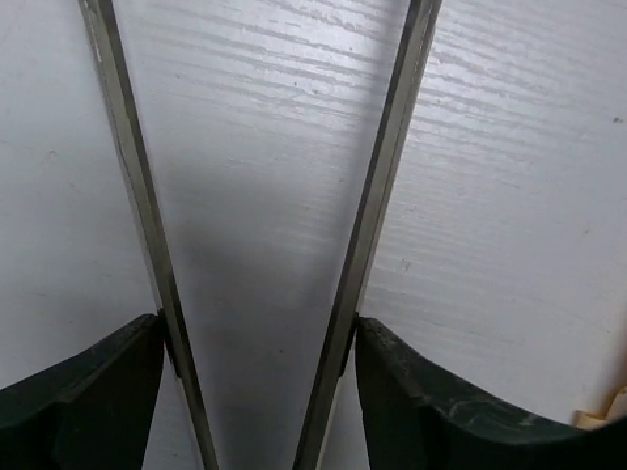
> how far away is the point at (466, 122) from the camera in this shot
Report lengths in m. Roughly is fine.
About 0.15 meters from the camera.
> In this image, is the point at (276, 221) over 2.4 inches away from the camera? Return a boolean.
True
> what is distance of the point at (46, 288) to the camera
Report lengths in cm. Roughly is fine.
The camera is 15 centimeters from the point at (46, 288).
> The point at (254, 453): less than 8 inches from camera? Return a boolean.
True
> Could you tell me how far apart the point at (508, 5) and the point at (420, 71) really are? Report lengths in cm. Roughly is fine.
I'd say 3 centimeters.
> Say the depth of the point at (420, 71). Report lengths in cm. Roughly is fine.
It's about 15 centimeters away.
